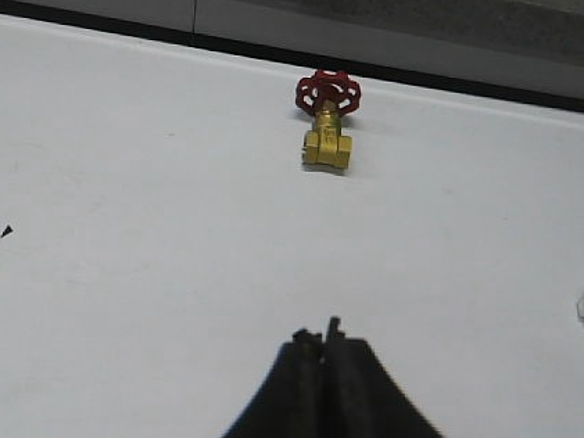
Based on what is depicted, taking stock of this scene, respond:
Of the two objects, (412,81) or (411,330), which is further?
(412,81)

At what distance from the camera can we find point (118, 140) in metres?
0.492

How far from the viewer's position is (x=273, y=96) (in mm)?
557

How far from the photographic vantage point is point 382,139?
1.784ft

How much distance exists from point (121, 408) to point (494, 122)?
1.286 feet

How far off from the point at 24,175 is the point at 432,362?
11.29 inches

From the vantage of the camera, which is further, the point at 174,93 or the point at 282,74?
the point at 282,74

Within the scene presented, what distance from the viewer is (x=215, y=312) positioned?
0.406m

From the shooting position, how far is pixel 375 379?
105 mm

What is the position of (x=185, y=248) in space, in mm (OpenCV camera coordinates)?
(-68, 19, 435)

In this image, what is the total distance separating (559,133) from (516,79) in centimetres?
6.1

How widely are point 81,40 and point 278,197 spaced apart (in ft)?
0.724

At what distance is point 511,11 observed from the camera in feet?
1.794

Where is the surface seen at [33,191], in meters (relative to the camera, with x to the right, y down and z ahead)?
(-0.165, -0.017, 0.445)

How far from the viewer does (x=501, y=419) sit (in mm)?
387

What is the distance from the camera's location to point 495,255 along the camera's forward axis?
476 millimetres

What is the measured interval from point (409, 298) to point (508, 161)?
18.1cm

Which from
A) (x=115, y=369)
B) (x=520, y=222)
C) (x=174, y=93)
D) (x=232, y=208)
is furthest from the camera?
(x=174, y=93)

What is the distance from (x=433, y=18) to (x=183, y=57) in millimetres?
208

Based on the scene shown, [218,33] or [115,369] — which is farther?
[218,33]

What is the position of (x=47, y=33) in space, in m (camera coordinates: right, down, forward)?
(-0.195, -0.148, 0.560)

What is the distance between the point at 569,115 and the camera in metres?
0.610

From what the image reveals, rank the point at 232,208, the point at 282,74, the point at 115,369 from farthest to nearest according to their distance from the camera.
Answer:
the point at 282,74 → the point at 232,208 → the point at 115,369
